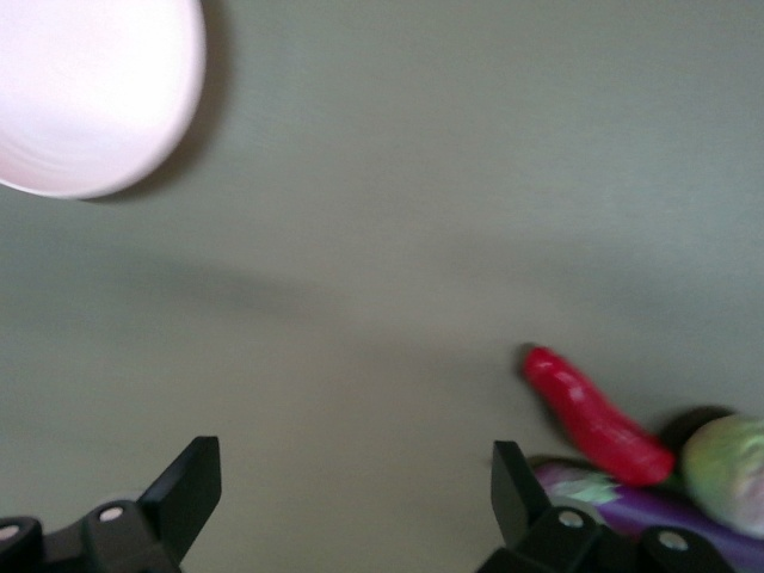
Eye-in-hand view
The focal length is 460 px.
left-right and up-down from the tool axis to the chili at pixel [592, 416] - 15.6 centimeters right, 4.0 centimeters down
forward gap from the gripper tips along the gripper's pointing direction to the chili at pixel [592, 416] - 15.8 centimeters
